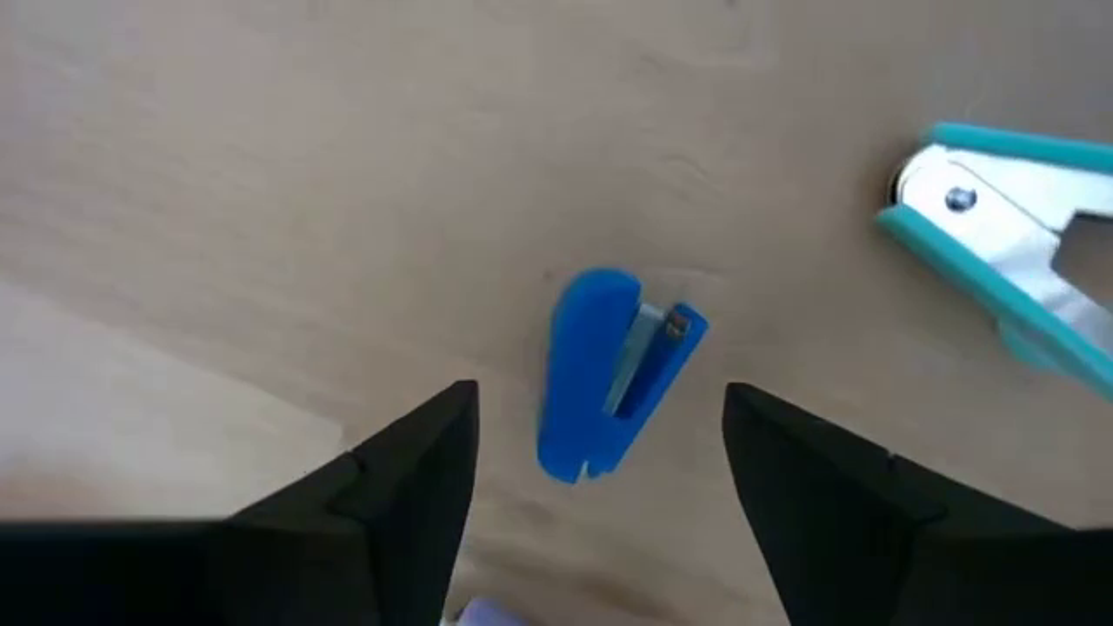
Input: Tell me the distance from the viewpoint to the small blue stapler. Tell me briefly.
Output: The small blue stapler has a depth from the camera of 4.0 inches.
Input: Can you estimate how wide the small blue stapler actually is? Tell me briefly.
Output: To grasp the small blue stapler, the gripper must open about 0.9 inches.
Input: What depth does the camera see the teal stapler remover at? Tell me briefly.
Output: The z-distance from the camera to the teal stapler remover is 3.8 inches.
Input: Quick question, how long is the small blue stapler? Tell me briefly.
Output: Taking its longest dimension, the small blue stapler measures about 1.4 inches.
